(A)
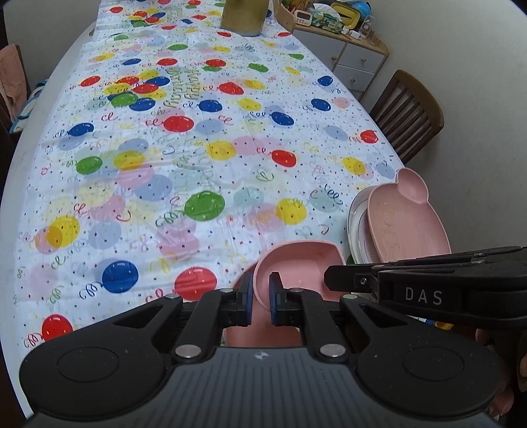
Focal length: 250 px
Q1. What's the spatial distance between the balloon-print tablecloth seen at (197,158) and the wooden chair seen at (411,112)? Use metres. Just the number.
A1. 1.067

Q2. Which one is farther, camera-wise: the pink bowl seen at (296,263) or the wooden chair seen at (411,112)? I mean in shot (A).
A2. wooden chair

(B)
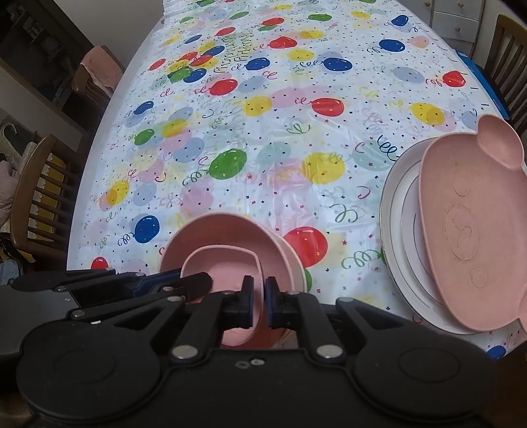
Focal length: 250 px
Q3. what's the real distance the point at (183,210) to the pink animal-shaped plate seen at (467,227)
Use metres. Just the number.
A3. 0.320

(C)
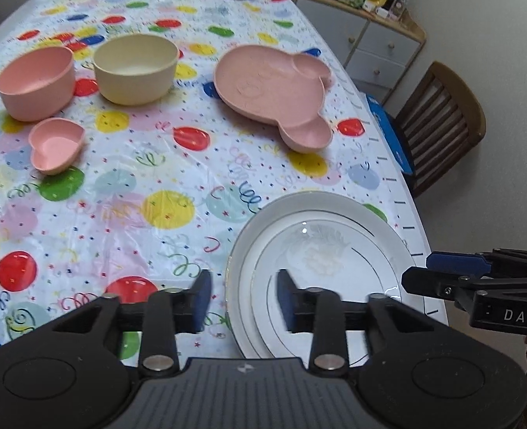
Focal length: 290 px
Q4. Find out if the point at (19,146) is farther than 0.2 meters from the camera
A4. yep

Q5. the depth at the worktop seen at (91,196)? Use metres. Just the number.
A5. 0.243

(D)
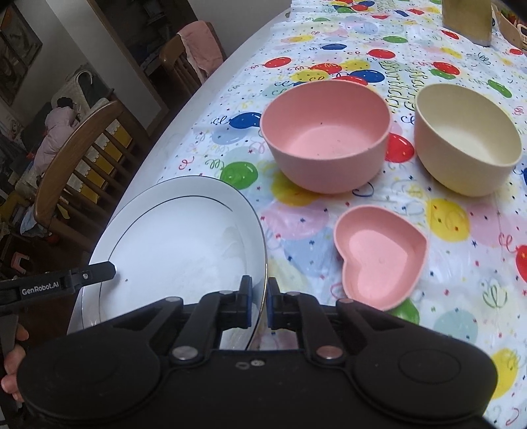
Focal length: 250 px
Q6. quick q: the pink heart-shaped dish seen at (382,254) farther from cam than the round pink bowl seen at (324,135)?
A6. nope

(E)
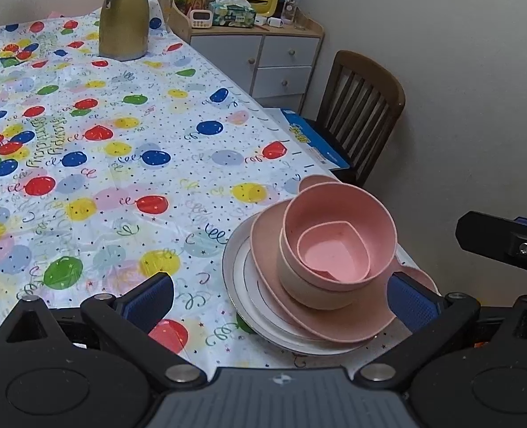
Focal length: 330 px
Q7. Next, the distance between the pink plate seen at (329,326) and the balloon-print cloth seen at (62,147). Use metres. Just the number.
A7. 0.471

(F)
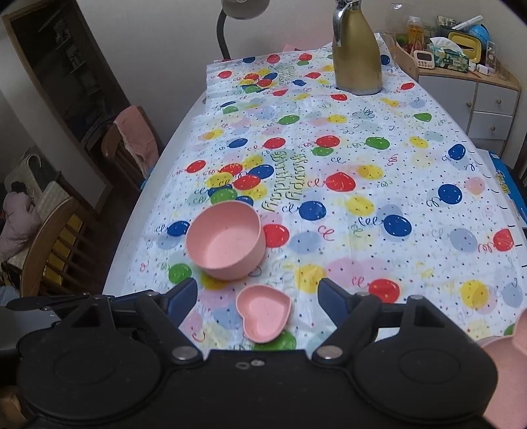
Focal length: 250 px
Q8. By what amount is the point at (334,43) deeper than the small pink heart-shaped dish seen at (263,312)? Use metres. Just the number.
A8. 0.178

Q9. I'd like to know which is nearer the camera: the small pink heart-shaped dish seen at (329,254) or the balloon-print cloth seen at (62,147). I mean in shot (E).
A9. small pink heart-shaped dish

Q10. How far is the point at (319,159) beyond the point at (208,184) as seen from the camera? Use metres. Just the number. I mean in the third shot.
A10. 0.066

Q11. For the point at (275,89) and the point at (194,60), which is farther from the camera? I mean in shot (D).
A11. point at (194,60)

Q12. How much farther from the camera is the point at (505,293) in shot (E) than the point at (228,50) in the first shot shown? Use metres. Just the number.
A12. 0.356

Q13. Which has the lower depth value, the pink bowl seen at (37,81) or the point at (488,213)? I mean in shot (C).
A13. pink bowl seen at (37,81)

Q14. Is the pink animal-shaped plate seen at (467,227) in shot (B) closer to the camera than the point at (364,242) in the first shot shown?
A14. yep

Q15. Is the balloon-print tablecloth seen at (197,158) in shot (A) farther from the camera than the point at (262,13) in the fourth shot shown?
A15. nope

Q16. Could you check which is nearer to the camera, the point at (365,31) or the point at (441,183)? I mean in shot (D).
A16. point at (441,183)

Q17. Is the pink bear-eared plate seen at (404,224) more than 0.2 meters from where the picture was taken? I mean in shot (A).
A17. yep

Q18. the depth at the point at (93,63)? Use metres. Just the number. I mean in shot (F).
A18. 1.693

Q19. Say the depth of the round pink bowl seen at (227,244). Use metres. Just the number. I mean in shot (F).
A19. 0.374

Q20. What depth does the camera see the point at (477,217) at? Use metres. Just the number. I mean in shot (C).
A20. 0.799

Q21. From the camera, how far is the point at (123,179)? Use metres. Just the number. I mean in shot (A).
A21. 0.294

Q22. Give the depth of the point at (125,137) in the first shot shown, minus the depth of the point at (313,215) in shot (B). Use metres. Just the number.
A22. 0.081

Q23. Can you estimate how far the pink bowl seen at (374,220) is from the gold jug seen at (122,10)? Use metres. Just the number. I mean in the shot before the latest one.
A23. 0.744

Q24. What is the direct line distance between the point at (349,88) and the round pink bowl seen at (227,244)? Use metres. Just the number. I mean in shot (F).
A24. 0.526

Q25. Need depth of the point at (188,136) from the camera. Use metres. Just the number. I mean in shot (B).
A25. 0.335

